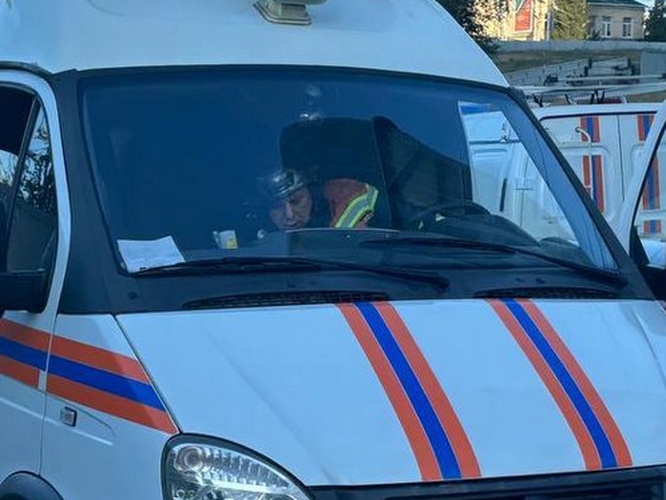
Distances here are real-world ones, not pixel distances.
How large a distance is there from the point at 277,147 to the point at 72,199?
2.17ft

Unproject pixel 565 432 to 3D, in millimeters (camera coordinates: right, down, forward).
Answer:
(586, 461, 3891)

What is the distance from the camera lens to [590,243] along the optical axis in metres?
4.85

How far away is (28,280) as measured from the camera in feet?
14.3

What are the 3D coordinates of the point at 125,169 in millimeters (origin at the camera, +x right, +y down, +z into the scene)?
(-598, -232, 4463)

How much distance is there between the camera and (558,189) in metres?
5.02

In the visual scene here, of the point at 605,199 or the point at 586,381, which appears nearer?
the point at 586,381

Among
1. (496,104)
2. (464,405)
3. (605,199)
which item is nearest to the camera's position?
(464,405)

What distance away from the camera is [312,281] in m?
4.23

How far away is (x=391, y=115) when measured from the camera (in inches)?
195

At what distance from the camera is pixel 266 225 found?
14.6 feet

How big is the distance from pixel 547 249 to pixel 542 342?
64 cm

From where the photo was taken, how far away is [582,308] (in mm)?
4411

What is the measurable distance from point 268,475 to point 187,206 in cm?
104

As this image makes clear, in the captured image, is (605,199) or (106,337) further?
(605,199)

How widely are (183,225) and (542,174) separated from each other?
1299 millimetres

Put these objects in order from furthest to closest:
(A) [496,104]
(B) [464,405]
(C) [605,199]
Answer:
1. (C) [605,199]
2. (A) [496,104]
3. (B) [464,405]

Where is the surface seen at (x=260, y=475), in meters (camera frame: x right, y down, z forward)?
(-0.17, 0.54, 3.68)

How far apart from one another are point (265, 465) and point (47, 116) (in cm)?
147

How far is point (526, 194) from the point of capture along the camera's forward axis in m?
4.96

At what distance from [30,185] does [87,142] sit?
30 cm

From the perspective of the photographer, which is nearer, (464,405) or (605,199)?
(464,405)

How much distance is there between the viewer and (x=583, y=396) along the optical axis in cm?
402
